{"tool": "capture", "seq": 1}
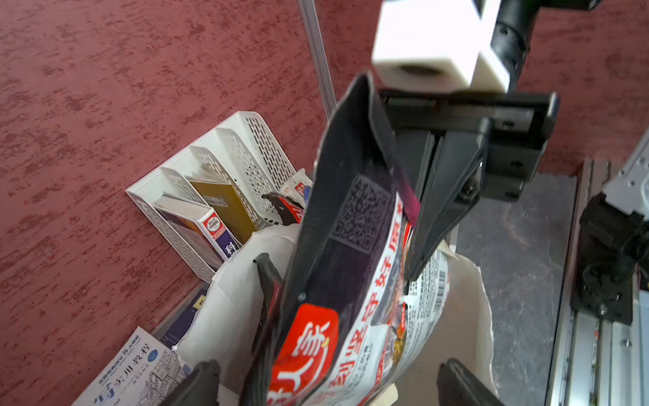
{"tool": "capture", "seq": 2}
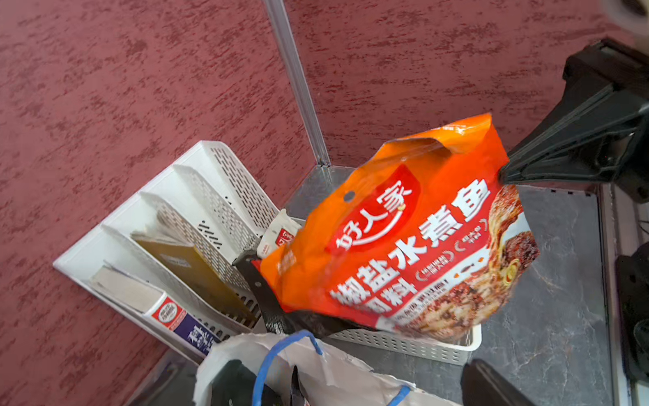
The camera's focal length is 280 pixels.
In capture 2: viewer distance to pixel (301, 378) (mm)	275
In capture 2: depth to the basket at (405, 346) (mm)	420
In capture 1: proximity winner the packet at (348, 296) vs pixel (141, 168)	packet at (348, 296)
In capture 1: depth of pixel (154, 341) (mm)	586
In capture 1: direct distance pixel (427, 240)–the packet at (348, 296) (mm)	83
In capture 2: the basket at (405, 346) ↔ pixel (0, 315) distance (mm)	593
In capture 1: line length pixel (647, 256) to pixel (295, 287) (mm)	571
